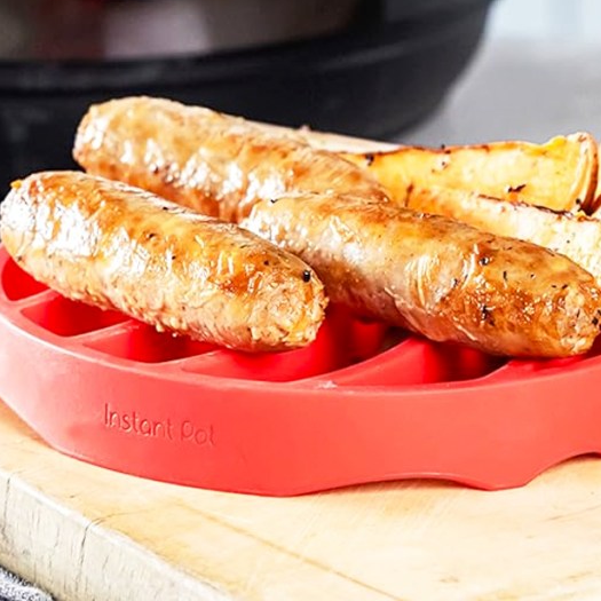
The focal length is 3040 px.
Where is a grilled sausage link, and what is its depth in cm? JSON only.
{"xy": [436, 275], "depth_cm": 79.2}
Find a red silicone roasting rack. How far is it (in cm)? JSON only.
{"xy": [318, 400], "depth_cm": 78.1}
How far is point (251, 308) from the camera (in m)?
0.779
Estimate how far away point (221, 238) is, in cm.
79.7
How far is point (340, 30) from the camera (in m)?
1.102
